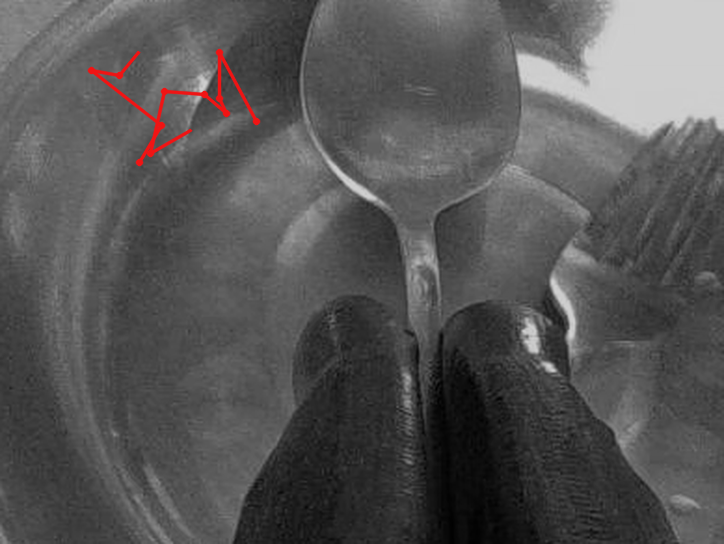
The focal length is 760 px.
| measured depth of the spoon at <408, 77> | 0.138 m. |
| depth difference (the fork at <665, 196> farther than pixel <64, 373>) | 0.029 m. |
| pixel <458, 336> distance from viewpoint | 0.092 m. |
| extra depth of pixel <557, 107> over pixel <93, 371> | 0.036 m. |
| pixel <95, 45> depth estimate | 0.137 m. |
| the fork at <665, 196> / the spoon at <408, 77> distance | 0.059 m. |
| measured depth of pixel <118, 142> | 0.144 m. |
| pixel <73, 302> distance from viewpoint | 0.133 m. |
